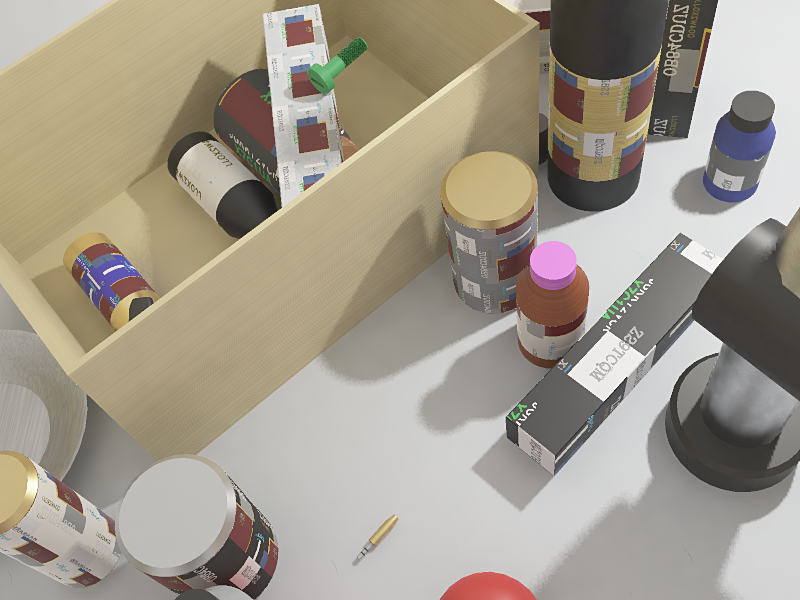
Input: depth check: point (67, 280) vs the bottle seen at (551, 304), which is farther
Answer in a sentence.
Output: Of the two, point (67, 280) and the bottle seen at (551, 304), the farther is point (67, 280).
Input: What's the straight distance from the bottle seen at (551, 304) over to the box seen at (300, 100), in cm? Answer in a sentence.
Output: The estimated distance from the box seen at (300, 100) to the bottle seen at (551, 304) is 24.7 cm.
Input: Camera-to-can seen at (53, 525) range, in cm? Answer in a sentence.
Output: The distance between the lens and the can seen at (53, 525) is 54.0 cm.
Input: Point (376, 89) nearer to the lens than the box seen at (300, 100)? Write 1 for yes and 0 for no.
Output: 0
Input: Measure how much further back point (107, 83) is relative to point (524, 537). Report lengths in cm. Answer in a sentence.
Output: Subtracting the depth of point (524, 537) from that of point (107, 83) gives 11.6 cm.
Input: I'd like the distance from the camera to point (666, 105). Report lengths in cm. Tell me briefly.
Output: The photo places point (666, 105) at a depth of 72.1 cm.
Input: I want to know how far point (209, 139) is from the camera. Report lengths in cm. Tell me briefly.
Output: The range from the camera to point (209, 139) is 75.6 cm.
